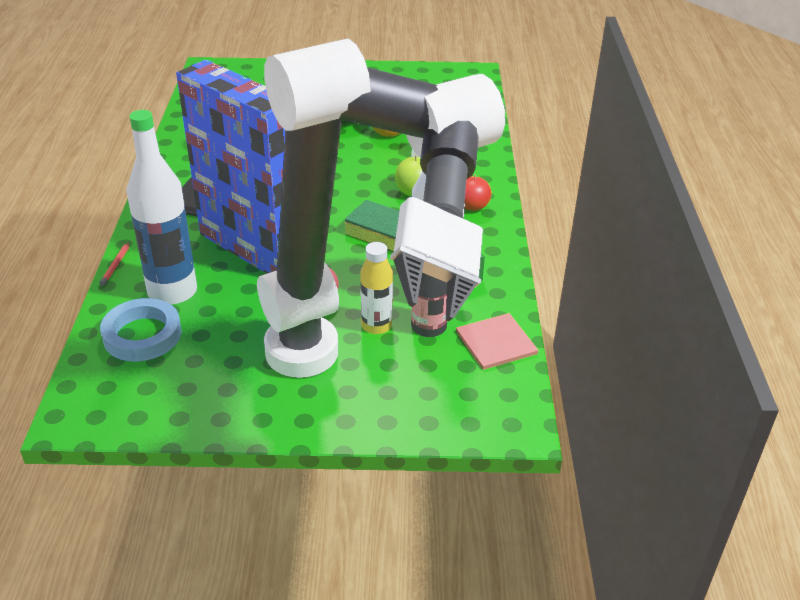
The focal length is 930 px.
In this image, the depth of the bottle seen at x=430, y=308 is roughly 133 cm.
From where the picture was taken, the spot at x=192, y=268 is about 142 cm away.
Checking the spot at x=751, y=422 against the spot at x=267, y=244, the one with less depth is the spot at x=751, y=422.
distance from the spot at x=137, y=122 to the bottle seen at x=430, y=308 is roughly 48 cm
